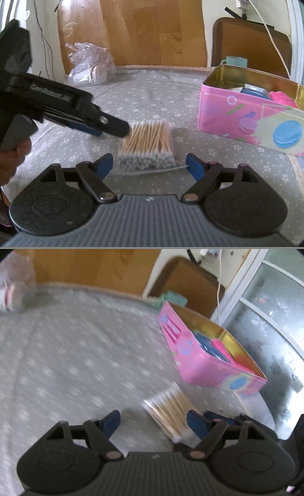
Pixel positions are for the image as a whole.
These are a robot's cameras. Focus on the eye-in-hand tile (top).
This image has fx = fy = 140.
| the surface at x=255, y=126 compared to the wooden board @ x=152, y=32, nearer | the surface at x=255, y=126 |
| the teal cup @ x=236, y=60 ↔ the wooden board @ x=152, y=32 distance | 32.9 cm |
| measured distance the grey flowered tablecloth @ x=152, y=98 to the open pink tin @ x=247, y=113 | 22.4 cm |
| the teal cup @ x=236, y=60 depth (from camera) | 37.2 cm |
| the grey flowered tablecloth @ x=152, y=98 range from camera | 33.5 cm |
| depth of the open pink tin @ x=247, y=113 | 15.0 cm |
| est. distance the surface at x=65, y=222 to the surface at x=255, y=126 | 20.9 cm |
| far object the surface at x=87, y=135 vs the surface at x=50, y=78 | the surface at x=50, y=78 |
